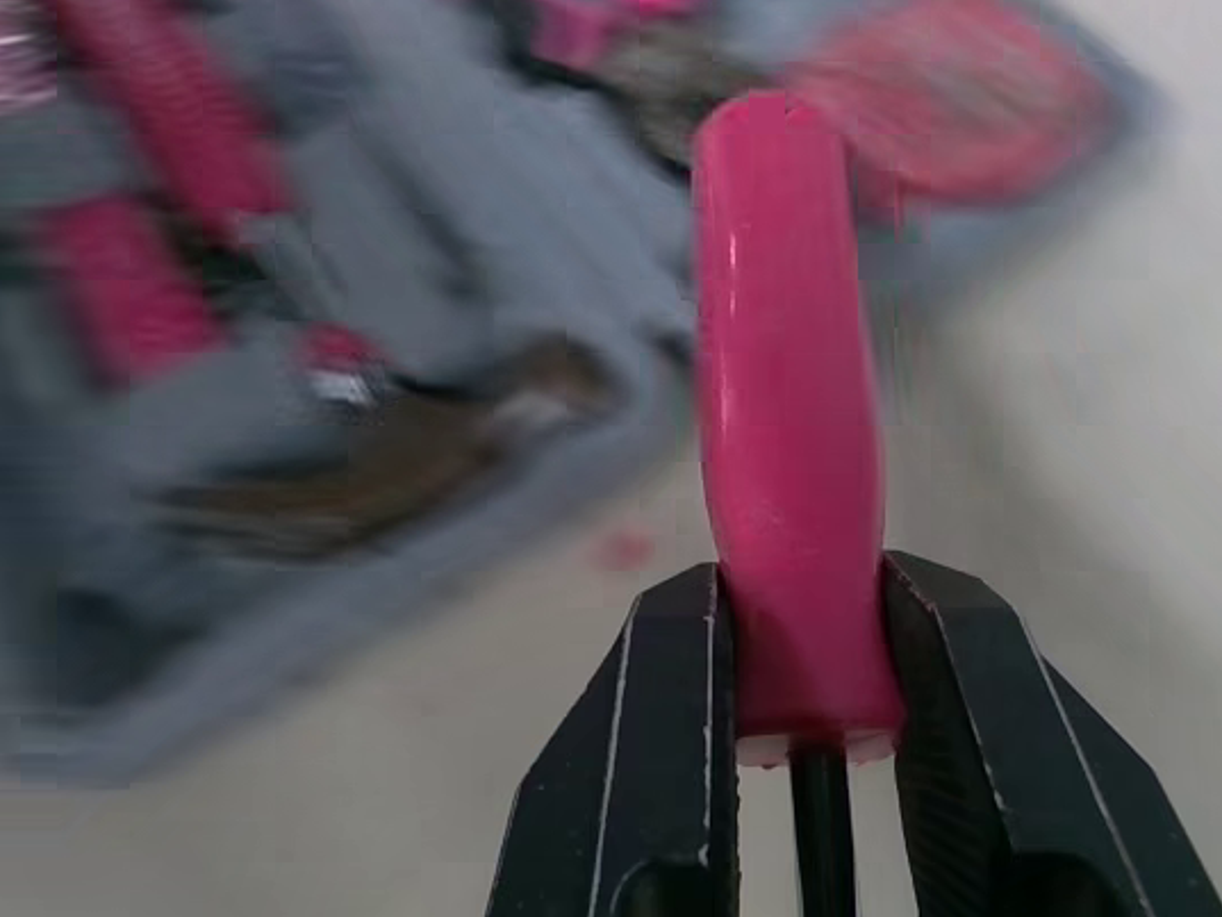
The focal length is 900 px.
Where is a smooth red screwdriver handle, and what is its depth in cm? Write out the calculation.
Location: (786, 369)
Edges: (702, 434), (877, 419)
Apparent size = sqrt((877 - 702)**2 + (434 - 419)**2) = 176 px
Real size ~ 1.9 cm
Distance from the camera = focal length * real size / apparent size = 900 * 1.9 / 176 = 9.7 cm
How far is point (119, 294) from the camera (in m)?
0.17
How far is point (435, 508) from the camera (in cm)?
14.7
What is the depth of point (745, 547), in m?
0.09
